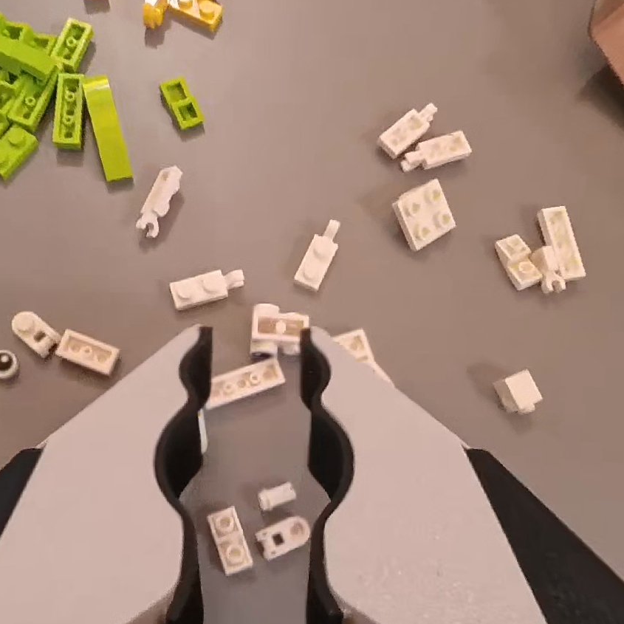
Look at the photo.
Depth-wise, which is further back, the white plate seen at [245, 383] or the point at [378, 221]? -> the point at [378, 221]
